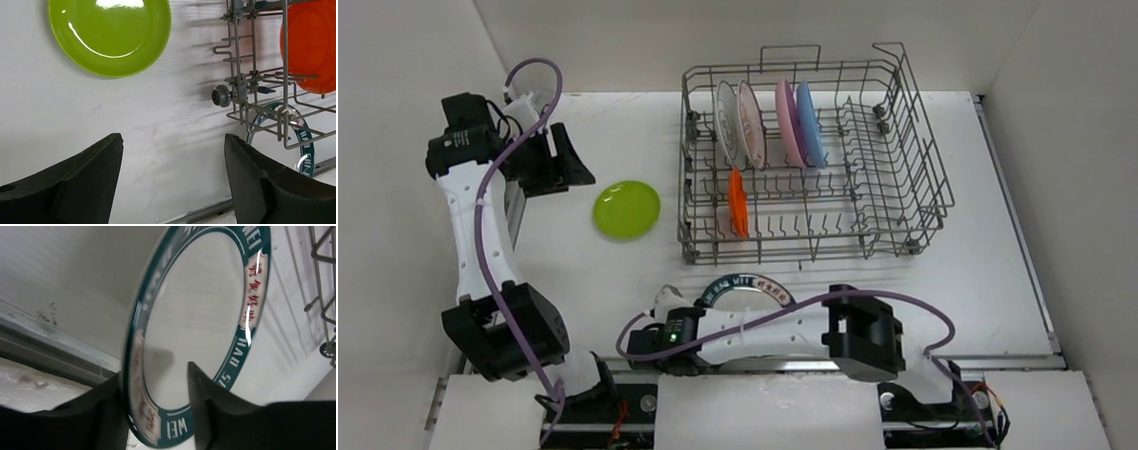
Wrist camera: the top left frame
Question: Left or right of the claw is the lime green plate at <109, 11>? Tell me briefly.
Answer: From what I can see, left.

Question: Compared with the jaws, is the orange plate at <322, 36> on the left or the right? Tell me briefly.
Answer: Looks like right.

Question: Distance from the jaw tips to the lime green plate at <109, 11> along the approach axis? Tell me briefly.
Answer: Estimated 8.9 in.

